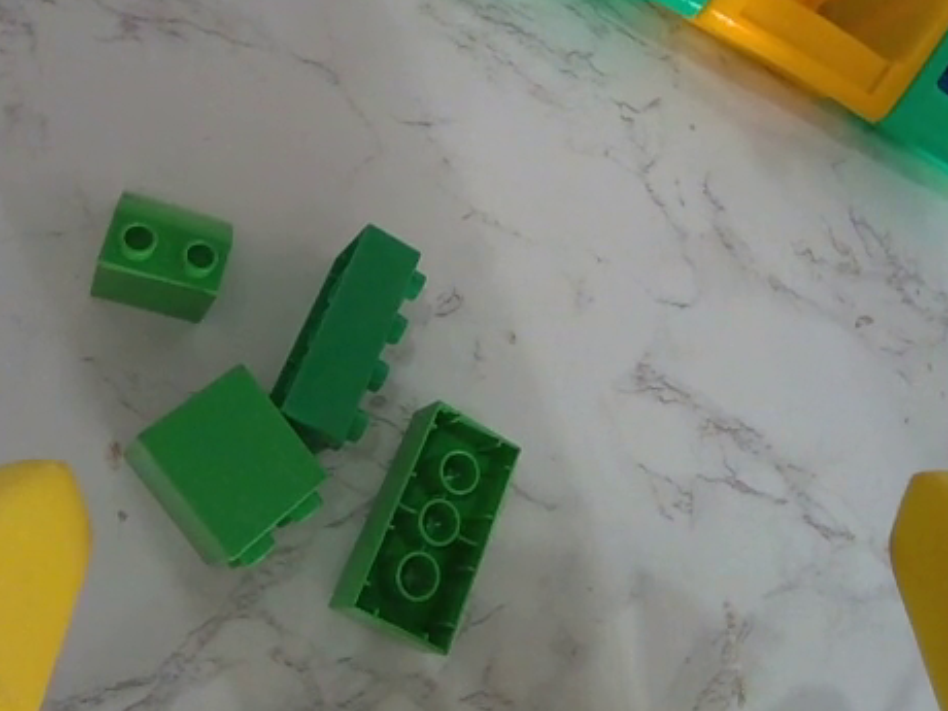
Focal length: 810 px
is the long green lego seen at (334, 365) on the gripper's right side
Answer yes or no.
No

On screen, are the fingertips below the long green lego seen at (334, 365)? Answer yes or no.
Yes.

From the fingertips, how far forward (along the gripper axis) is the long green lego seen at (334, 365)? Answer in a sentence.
Only counting the approach direction, the long green lego seen at (334, 365) is forward of the fingertip plane by 4.4 inches.

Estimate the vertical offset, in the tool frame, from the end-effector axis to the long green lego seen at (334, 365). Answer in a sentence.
For the arm to point straight at the long green lego seen at (334, 365), its up/down shift in the tool frame is 2.5 inches down.

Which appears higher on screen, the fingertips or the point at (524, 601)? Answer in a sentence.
The fingertips are higher in the image.

